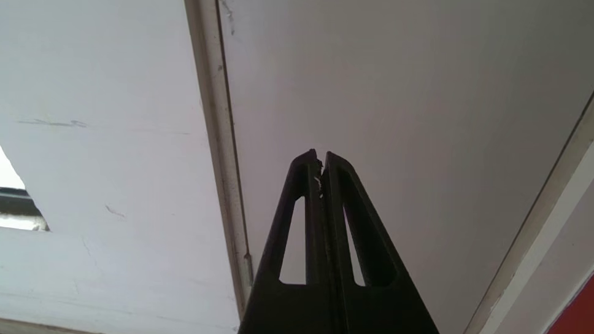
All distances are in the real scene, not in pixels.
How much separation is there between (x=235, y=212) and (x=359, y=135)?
299 mm

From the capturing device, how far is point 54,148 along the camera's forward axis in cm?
69.8

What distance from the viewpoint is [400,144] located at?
0.632 m

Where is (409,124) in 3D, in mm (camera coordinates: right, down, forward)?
(168, -63, 609)

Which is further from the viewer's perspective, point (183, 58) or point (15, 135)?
point (15, 135)

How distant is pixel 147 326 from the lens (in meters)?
1.076

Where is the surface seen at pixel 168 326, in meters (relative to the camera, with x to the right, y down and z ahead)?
(-0.347, 0.431, 1.059)

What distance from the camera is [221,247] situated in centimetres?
80.7

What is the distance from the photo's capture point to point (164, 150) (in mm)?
665

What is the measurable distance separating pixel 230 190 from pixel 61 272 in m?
0.547

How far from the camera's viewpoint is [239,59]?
0.582m

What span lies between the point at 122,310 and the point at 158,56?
2.508 ft

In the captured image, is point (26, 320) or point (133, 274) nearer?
point (133, 274)

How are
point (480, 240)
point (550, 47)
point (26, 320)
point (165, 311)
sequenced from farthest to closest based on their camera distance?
point (26, 320)
point (165, 311)
point (480, 240)
point (550, 47)

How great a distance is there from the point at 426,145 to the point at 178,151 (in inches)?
15.64

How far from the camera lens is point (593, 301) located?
679 millimetres

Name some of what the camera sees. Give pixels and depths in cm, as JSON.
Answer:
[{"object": "white door", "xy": [413, 80], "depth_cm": 56.5}]

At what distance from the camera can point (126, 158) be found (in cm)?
68.9
